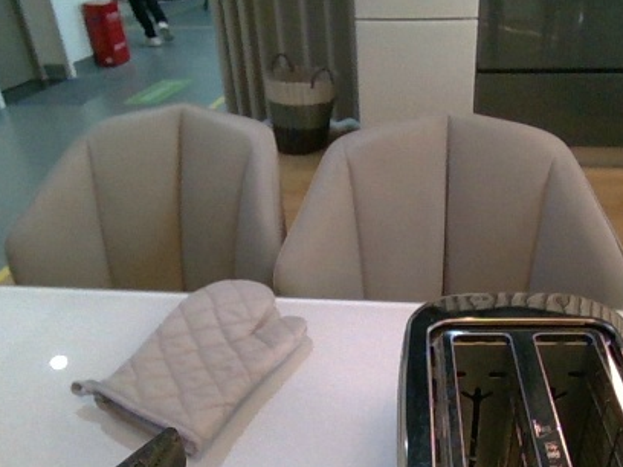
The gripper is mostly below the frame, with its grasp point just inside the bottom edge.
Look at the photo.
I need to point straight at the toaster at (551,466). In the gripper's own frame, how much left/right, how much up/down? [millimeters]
Right by 75 mm, then down by 144 mm.

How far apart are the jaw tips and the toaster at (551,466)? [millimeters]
219 mm.

